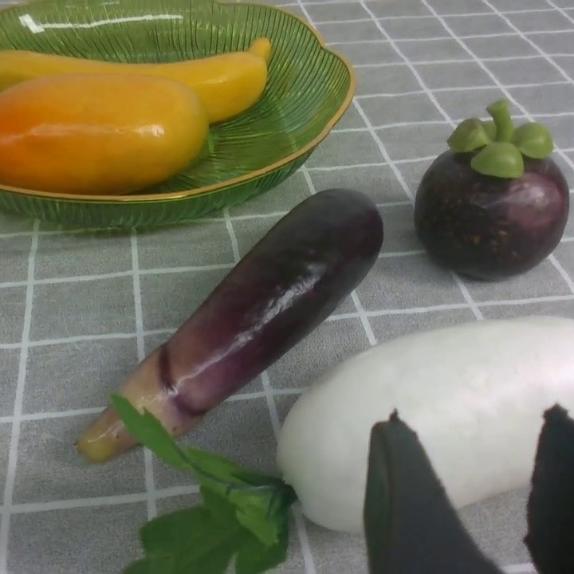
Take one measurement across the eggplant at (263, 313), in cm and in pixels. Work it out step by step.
True size ≈ 3.9 cm
Endpoints: (224, 276), (295, 345)
Apparent size = √((295 − 224)² + (345 − 276)²) = 99 px
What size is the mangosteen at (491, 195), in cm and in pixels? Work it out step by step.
True size ≈ 6.2 cm
Endpoints: (436, 158), (559, 241)
Apparent size = √((559 − 436)² + (241 − 158)²) = 148 px
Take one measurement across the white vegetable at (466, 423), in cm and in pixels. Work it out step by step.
True size ≈ 5.5 cm
Endpoints: (443, 328), (485, 499)
Apparent size = √((485 − 443)² + (499 − 328)²) = 176 px
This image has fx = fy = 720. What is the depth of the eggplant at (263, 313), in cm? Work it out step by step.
Depth = focal length × true size ÷ apparent size = 720 × 3.9 ÷ 99 = 28.4 cm
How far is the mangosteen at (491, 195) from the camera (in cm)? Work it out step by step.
Depth = focal length × true size ÷ apparent size = 720 × 6.2 ÷ 148 = 30.2 cm
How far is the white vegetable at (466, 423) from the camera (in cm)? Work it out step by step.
Depth = focal length × true size ÷ apparent size = 720 × 5.5 ÷ 176 = 22.5 cm
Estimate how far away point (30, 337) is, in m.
0.308
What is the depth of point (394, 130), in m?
0.428
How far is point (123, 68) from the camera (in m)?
0.412
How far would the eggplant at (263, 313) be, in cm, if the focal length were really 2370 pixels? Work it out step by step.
Depth = focal length × true size ÷ apparent size = 2370 × 3.9 ÷ 99 = 93.4 cm
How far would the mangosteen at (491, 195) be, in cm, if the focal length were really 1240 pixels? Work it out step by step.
Depth = focal length × true size ÷ apparent size = 1240 × 6.2 ÷ 148 = 51.9 cm
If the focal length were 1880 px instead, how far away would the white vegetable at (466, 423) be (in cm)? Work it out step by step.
Depth = focal length × true size ÷ apparent size = 1880 × 5.5 ÷ 176 = 58.8 cm
